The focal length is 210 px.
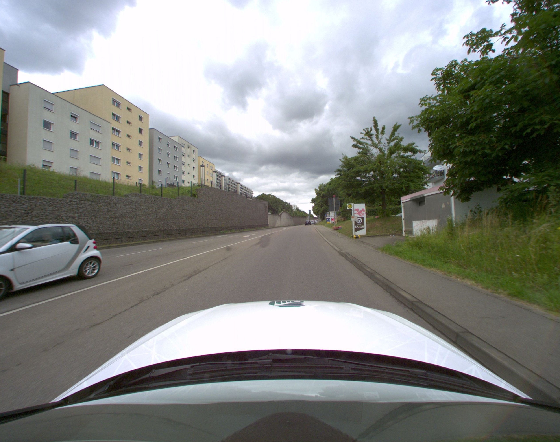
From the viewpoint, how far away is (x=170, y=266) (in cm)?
730

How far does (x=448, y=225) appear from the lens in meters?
7.51

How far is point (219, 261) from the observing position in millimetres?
8100

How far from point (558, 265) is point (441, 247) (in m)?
2.55

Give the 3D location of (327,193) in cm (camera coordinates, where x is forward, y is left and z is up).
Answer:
(6608, -1481, 847)

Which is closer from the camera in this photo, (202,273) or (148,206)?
(202,273)

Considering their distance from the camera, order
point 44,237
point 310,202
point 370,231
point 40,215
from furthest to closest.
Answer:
1. point 310,202
2. point 370,231
3. point 40,215
4. point 44,237

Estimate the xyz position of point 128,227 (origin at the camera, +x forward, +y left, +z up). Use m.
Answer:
(16.01, 11.17, -0.46)

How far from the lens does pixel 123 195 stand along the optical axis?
17.0m

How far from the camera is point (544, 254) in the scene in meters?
4.04

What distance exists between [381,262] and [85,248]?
332 inches

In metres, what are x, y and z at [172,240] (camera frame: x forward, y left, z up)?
(18.74, 9.31, -1.66)

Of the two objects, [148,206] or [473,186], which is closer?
[473,186]

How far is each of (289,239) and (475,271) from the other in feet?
41.6

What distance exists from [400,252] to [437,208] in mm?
5216

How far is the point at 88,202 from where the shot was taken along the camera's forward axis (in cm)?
1354

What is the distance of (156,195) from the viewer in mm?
20758

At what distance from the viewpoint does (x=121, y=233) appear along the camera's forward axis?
15.1 m

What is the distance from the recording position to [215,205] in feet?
95.2

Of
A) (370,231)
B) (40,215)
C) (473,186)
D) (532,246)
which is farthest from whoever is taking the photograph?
(370,231)

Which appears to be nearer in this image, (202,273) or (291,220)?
(202,273)

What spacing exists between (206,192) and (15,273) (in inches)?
935

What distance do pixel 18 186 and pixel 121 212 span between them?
4869mm
